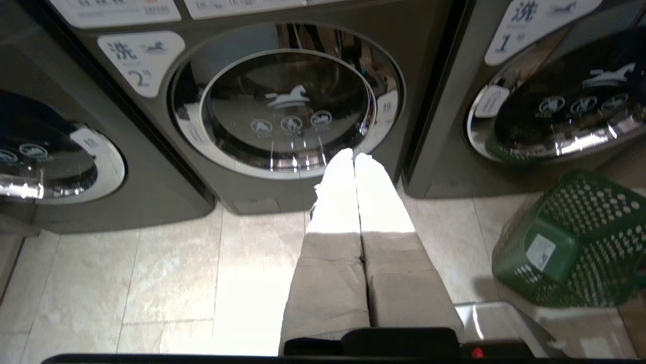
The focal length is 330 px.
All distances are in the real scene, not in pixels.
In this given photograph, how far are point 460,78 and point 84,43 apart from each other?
72.9 cm

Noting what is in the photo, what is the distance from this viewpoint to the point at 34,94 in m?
0.655

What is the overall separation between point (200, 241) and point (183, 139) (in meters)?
0.570

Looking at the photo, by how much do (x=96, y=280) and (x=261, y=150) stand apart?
0.872 meters

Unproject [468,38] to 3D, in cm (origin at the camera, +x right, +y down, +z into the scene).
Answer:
(28.1, -28.7, 63.8)

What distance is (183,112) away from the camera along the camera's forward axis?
0.736 m

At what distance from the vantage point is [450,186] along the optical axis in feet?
3.859

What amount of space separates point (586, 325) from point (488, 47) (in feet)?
3.340

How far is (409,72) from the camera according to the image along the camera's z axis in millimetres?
706

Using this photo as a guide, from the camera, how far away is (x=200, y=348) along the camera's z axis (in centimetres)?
109.5

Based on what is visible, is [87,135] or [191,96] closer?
[191,96]

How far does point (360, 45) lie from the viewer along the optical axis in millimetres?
625

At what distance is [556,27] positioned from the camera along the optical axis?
0.588 m

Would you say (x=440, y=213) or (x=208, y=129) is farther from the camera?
(x=440, y=213)

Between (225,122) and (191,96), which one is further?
(225,122)

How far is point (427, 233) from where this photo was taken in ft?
4.019

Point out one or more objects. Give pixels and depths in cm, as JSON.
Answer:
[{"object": "floor", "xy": [166, 282], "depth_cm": 120.8}, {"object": "laundry basket", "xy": [573, 243], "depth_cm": 116.5}]

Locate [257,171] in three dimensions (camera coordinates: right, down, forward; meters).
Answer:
(-0.190, -0.042, 0.957)
